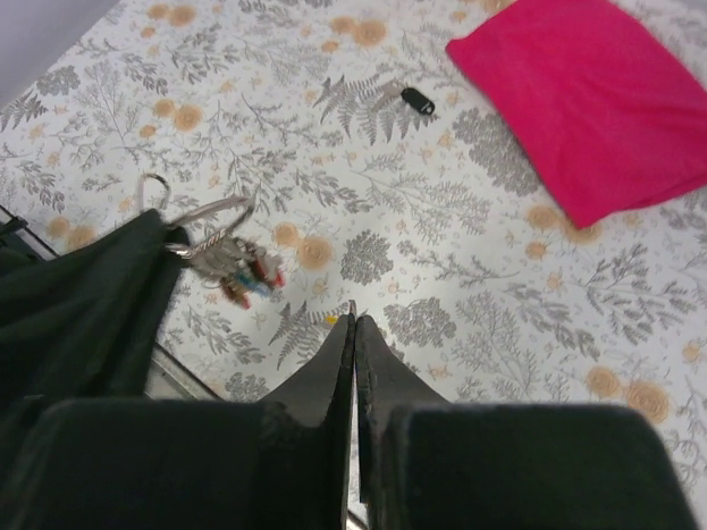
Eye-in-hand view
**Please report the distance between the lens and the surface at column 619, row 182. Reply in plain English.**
The photo places the surface at column 619, row 182 at a depth of 18.1 inches.

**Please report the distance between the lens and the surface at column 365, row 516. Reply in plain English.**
The photo places the surface at column 365, row 516 at a depth of 2.8 inches.

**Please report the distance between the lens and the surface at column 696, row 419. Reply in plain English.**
The photo places the surface at column 696, row 419 at a depth of 15.6 inches.

